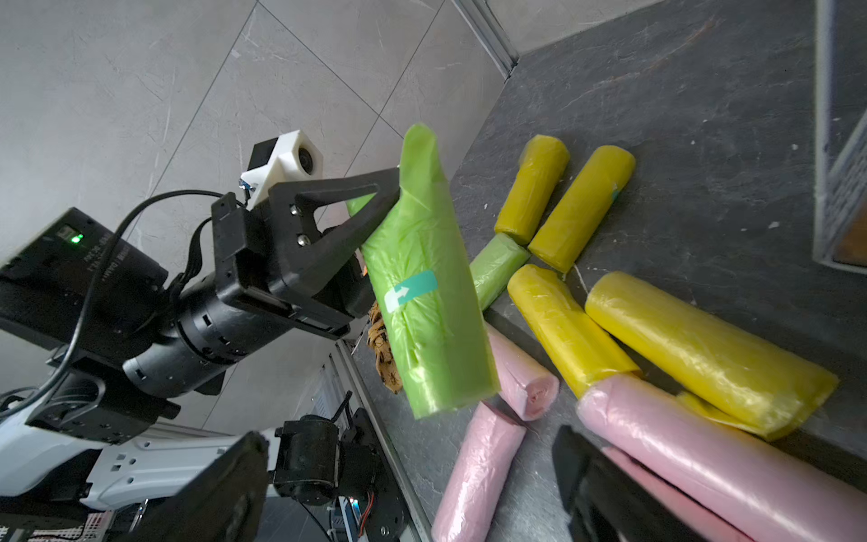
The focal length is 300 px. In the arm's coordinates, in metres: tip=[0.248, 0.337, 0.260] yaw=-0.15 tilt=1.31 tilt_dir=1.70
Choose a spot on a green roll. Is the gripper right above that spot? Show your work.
Green roll: pixel (413, 251)
Spot straight below the gripper: (657, 516)
Error right in the picture ≈ 0.000 m
Error up in the picture ≈ 0.077 m
Picture right, in the arm's axes = (cos(yaw), sin(yaw)) = (cos(-0.15), sin(-0.15)) = (0.989, -0.149)
Picture up, in the arm's axes = (-sin(yaw), cos(yaw)) = (0.149, 0.989)
Move = error right * picture right + error up * picture up = 0.000 * (0.989, -0.149) + 0.077 * (0.149, 0.989) = (0.011, 0.076) m
Target = tip + move = (0.248, 0.337) + (0.011, 0.076) = (0.259, 0.413) m
Distance to move = sqrt(0.011^2 + 0.076^2) = 0.077 m
Lined up (within 0.02 m)? 0.077 >= 0.02, so no
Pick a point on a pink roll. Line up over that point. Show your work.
Pink roll: pixel (763, 490)
Spot straight below the gripper: (657, 516)
Error right in the picture ≈ 0.065 m
Error up in the picture ≈ 0.004 m
Picture right, in the arm's axes = (cos(yaw), sin(yaw)) = (cos(-0.15), sin(-0.15)) = (0.989, -0.149)
Picture up, in the arm's axes = (-sin(yaw), cos(yaw)) = (0.149, 0.989)
Move = error right * picture right + error up * picture up = 0.065 * (0.989, -0.149) + 0.004 * (0.149, 0.989) = (0.065, -0.006) m
Target = tip + move = (0.248, 0.337) + (0.065, -0.006) = (0.313, 0.331) m
Distance to move = sqrt(0.065^2 + (-0.006)^2) = 0.065 m
Already lined up (within 0.02 m)? 0.065 >= 0.02, so no
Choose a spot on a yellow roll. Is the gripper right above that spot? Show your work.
Yellow roll: pixel (564, 234)
Spot straight below the gripper: (657, 516)
Error right in the picture ≈ 0.026 m (measured in the arm's xy plane; from this camera angle, the point appears left of the landing spot)
Error up in the picture ≈ 0.227 m
Picture right, in the arm's axes = (cos(yaw), sin(yaw)) = (cos(-0.15), sin(-0.15)) = (0.989, -0.149)
Picture up, in the arm's axes = (-sin(yaw), cos(yaw)) = (0.149, 0.989)
Move = error right * picture right + error up * picture up = 0.026 * (0.989, -0.149) + 0.227 * (0.149, 0.989) = (0.060, 0.221) m
Target = tip + move = (0.248, 0.337) + (0.060, 0.221) = (0.308, 0.558) m
Distance to move = sqrt(0.060^2 + 0.221^2) = 0.229 m
Lined up (within 0.02 m)? 0.229 >= 0.02, so no
